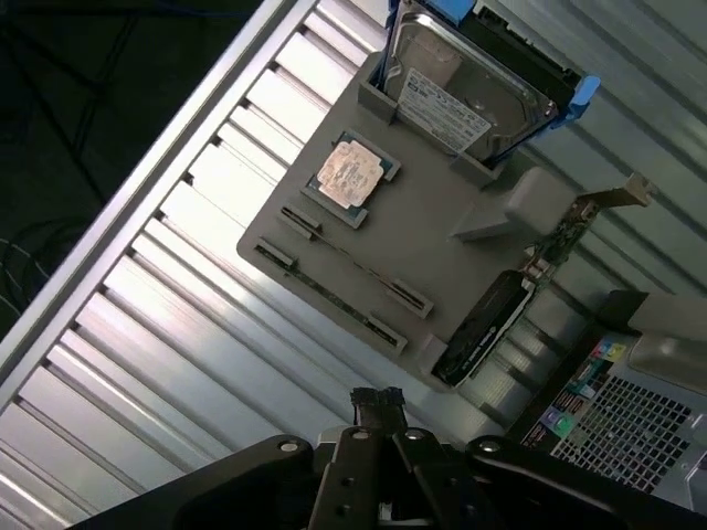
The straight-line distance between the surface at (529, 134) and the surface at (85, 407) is 406 mm.
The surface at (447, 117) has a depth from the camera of 296 mm.
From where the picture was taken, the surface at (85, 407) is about 370 mm away.
